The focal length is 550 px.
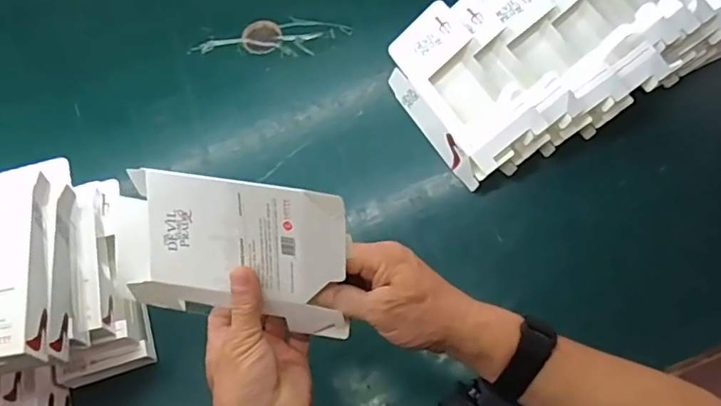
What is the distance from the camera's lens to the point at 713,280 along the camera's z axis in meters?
0.649

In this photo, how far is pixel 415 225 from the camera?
2.243ft

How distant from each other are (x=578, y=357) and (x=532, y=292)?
26.6 cm

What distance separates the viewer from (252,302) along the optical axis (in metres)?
0.416

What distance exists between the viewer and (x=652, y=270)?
0.664 m

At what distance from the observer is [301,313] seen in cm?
43.0

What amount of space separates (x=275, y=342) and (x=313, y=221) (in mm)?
127

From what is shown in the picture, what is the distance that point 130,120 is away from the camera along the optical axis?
0.765 meters

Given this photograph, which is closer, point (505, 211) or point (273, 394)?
point (273, 394)

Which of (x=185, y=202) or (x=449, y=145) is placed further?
(x=449, y=145)

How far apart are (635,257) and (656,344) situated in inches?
4.08

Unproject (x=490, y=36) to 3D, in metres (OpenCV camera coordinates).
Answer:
(0.166, -0.212, 0.698)

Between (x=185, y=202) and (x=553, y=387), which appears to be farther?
(x=185, y=202)

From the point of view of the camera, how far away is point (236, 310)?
0.415 m

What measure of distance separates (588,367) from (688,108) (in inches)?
18.79

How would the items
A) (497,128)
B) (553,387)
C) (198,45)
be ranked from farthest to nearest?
(198,45)
(497,128)
(553,387)

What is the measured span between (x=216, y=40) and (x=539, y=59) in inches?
17.76

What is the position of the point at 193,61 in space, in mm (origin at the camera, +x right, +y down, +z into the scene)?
(-241, -204, 791)

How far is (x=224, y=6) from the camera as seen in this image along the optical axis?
82.3 centimetres

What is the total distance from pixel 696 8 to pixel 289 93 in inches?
20.88

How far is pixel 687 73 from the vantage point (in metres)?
0.729

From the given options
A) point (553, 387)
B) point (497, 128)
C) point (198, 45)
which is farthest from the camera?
point (198, 45)

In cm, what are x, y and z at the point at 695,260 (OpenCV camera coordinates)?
(40.4, 6.9, 66.0)
